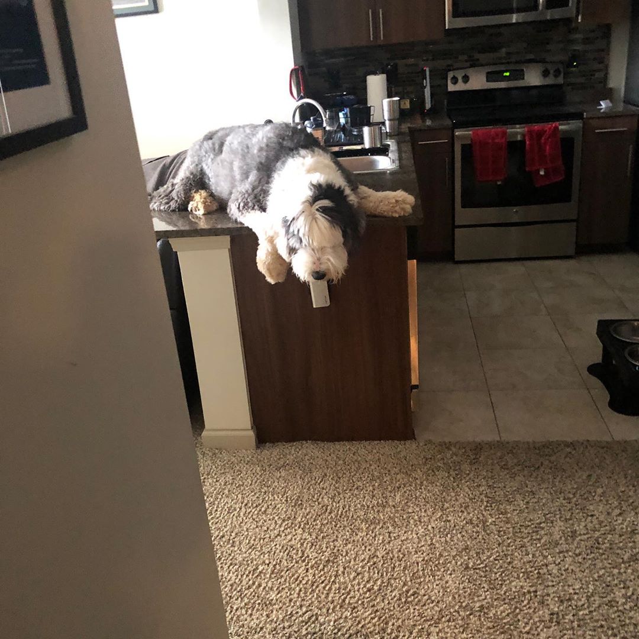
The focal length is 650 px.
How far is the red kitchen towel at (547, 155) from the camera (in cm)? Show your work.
Edge pixels: (539, 124), (547, 185)
Actual span ≈ 36.3 cm
Span in the image = √((547 - 539)² + (185 - 124)²) = 62 px
Distance from the camera = focal length · actual span / span in the image = 650 · 36.3 / 62 = 380.6 cm
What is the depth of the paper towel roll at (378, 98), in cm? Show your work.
Edge pixels: (376, 74), (378, 122)
Actual span ≈ 30.7 cm
Span in the image = √((378 - 376)² + (122 - 74)²) = 48 px
Distance from the camera = focal length · actual span / span in the image = 650 · 30.7 / 48 = 415.7 cm
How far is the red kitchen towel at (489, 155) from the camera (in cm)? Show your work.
Edge pixels: (489, 127), (489, 182)
Actual span ≈ 32.4 cm
Span in the image = 182 - 127 = 55 px
Distance from the camera = focal length · actual span / span in the image = 650 · 32.4 / 55 = 382.9 cm
